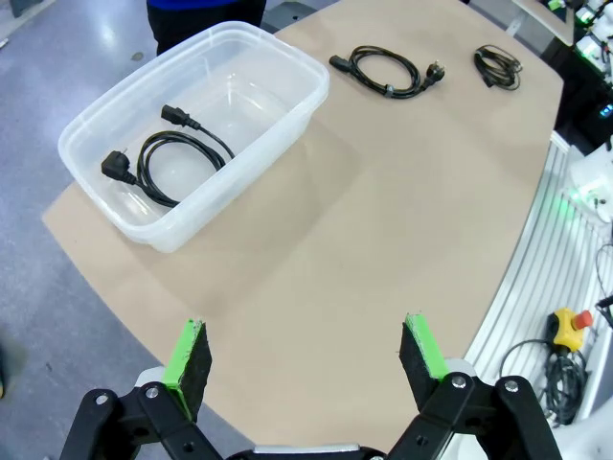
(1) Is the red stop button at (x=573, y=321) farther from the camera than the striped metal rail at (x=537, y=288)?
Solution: No.
